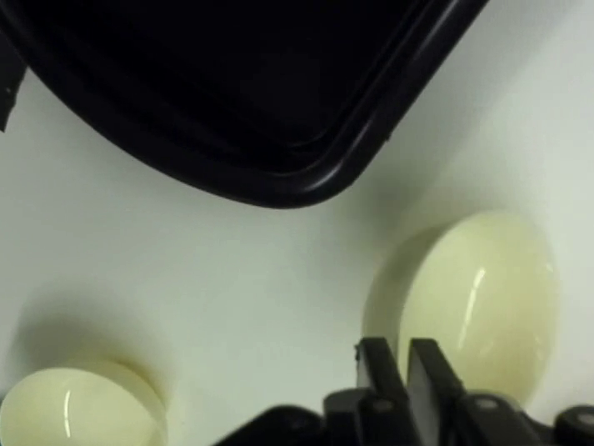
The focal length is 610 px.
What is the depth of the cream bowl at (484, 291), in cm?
23.8
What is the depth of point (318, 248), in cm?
25.2
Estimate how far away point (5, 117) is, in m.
0.26
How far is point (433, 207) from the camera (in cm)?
23.5
